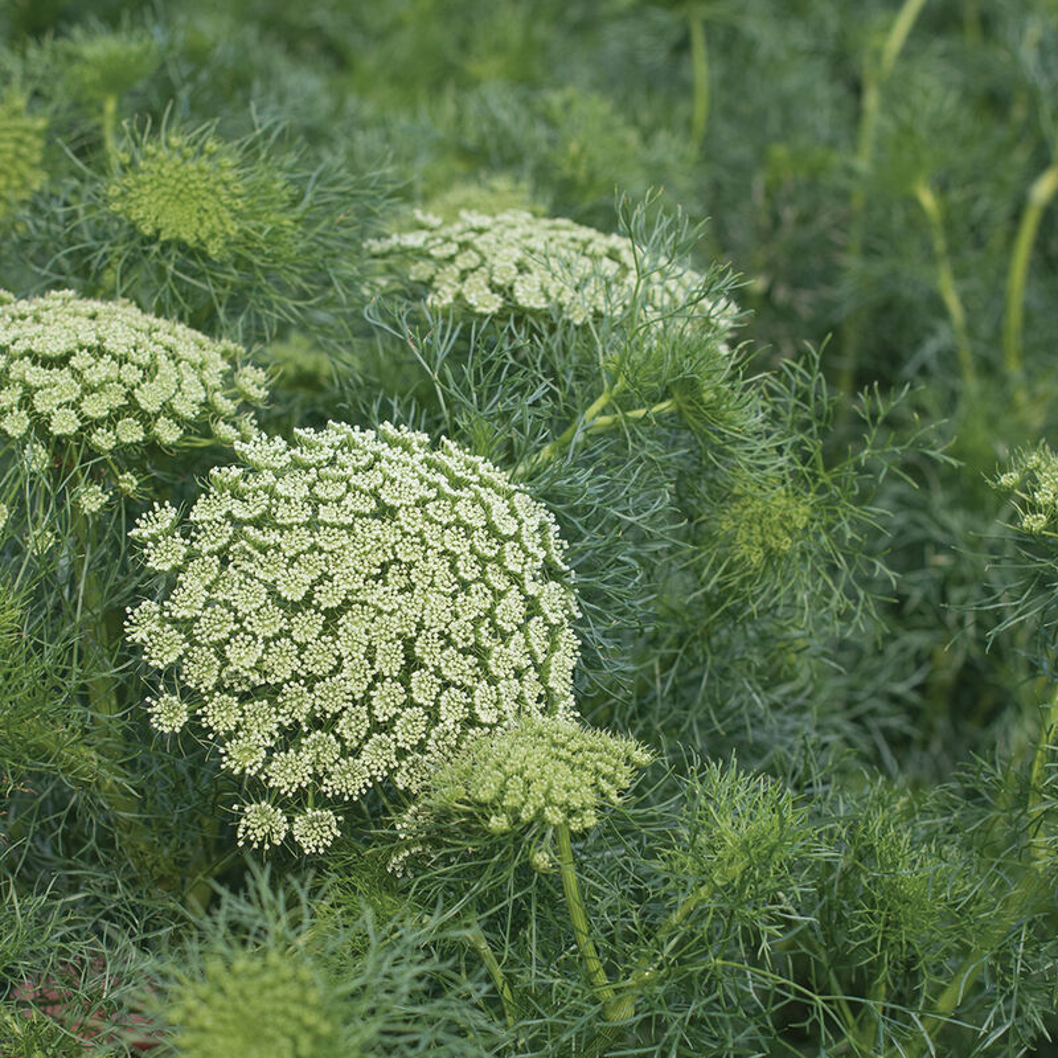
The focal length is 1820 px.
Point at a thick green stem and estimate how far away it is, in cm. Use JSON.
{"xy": [947, 283], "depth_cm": 73.7}
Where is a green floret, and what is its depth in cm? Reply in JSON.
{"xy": [540, 775], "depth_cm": 43.8}
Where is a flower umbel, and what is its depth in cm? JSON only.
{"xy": [353, 618], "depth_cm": 45.8}
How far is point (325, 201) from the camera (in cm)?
59.0
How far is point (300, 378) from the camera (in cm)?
59.7
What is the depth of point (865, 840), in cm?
50.0
